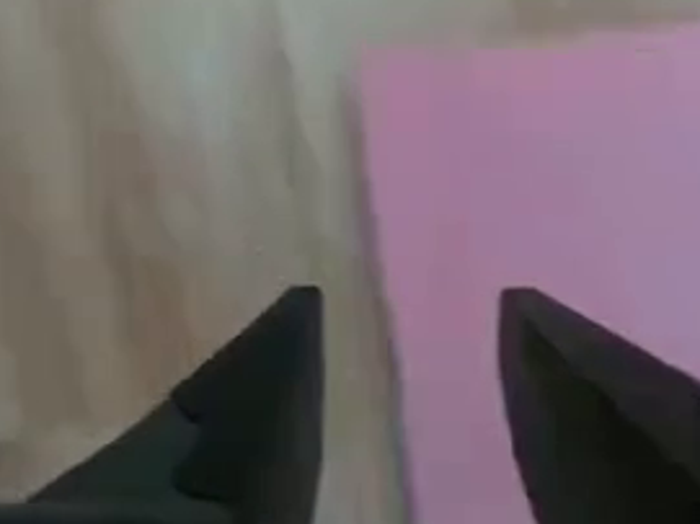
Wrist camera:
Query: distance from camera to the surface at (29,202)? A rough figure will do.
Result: The camera is 0.15 meters from the surface at (29,202).
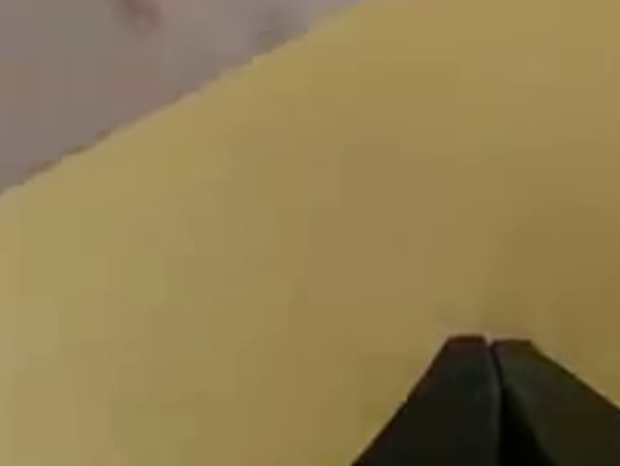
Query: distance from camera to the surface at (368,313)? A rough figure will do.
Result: The camera is 0.11 meters from the surface at (368,313).
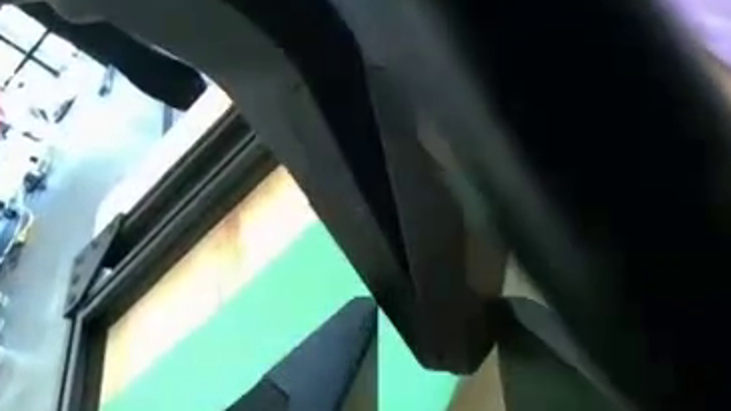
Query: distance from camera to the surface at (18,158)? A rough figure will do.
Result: The camera is 4.51 meters from the surface at (18,158).
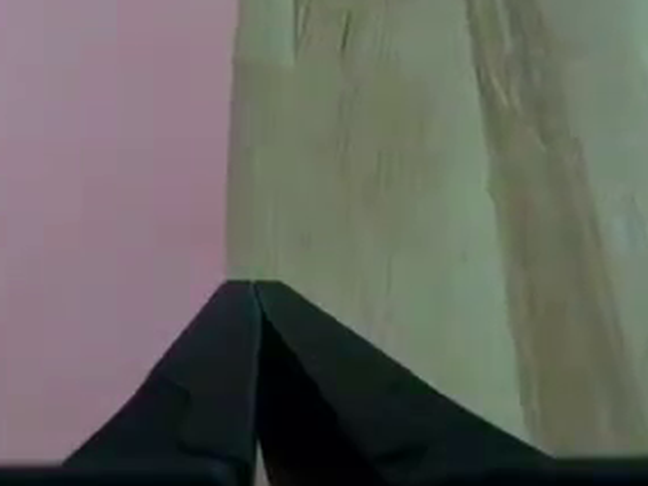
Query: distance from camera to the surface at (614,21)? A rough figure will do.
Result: The camera is 0.20 meters from the surface at (614,21).
